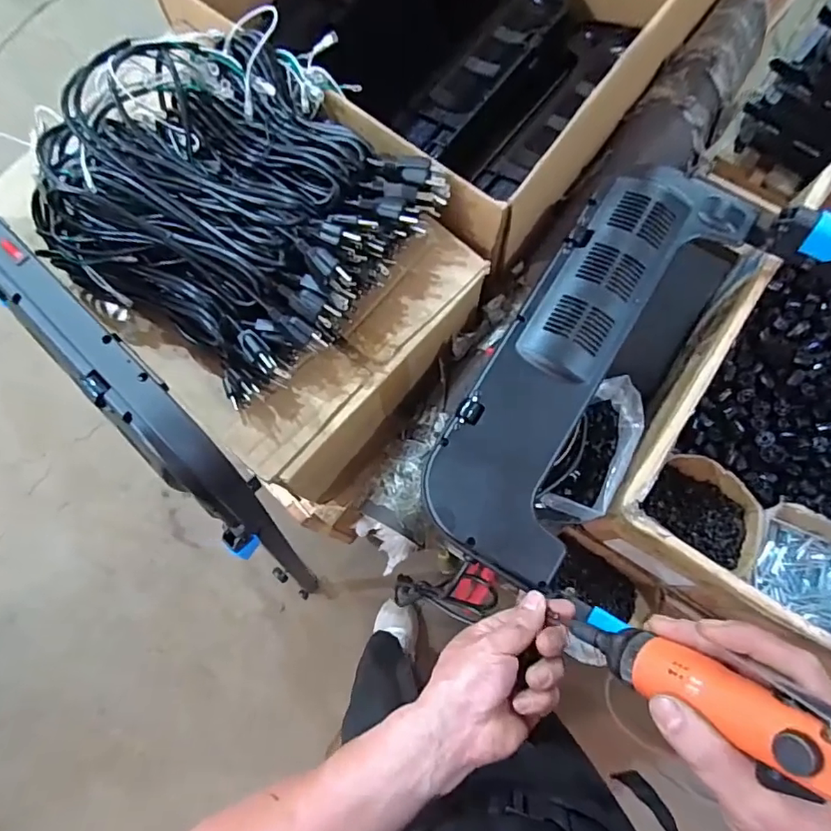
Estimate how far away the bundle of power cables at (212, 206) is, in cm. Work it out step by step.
Endpoints: (82, 66), (368, 294)
True size ≈ 39.2 cm
Size in pixels = √((368 - 82)² + (294 - 66)²) = 366 px
Focal length ≈ 520 px
Depth = focal length × true size / size in pixels = 520 × 39.2 / 366 = 55.7 cm
